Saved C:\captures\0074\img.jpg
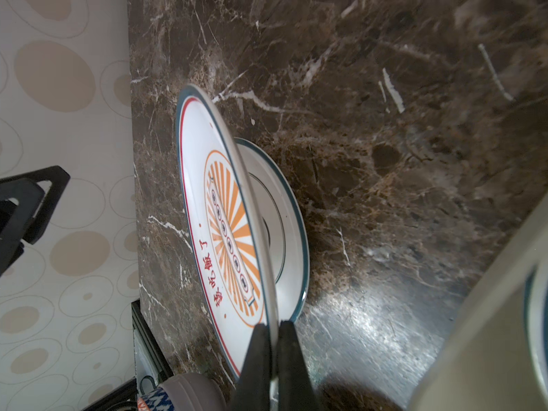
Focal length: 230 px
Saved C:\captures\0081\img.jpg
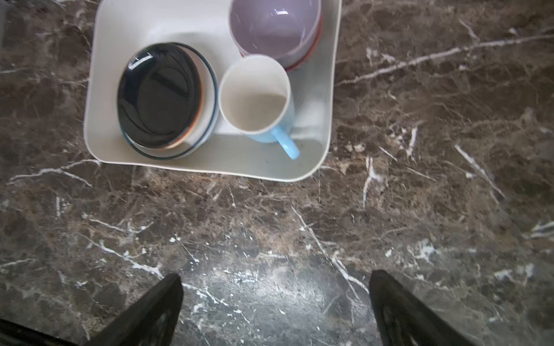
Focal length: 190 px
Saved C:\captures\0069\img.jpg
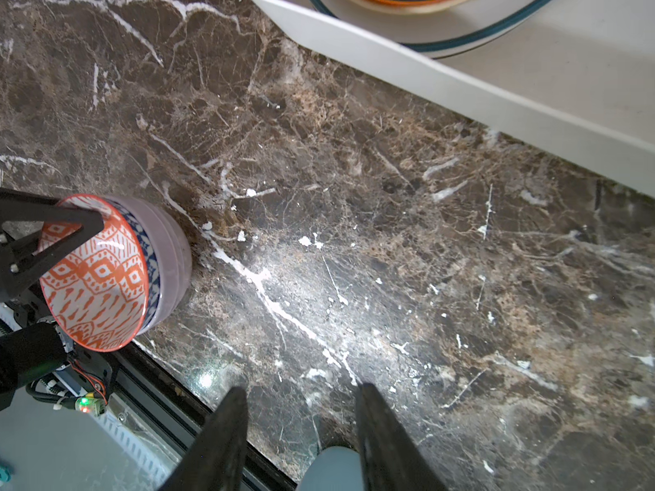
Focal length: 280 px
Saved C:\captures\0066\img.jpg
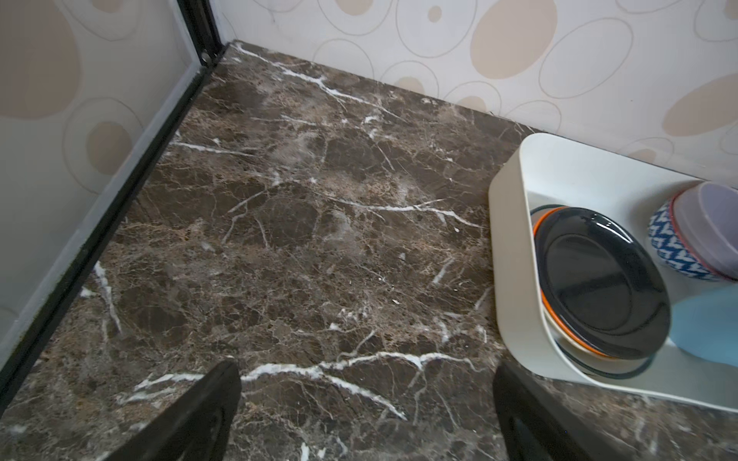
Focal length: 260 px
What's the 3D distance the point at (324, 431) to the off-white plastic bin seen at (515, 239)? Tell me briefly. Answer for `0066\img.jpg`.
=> Straight line: 24.8 centimetres.
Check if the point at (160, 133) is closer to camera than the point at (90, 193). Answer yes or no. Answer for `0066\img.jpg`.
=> No
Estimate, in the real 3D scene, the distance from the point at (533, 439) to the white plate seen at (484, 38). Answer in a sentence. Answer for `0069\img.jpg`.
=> It's about 24.9 centimetres.
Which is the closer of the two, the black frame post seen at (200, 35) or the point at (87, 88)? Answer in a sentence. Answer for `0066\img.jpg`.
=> That would be the point at (87, 88).
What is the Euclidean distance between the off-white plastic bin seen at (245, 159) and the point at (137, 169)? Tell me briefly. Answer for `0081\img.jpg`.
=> approx 21.5 centimetres
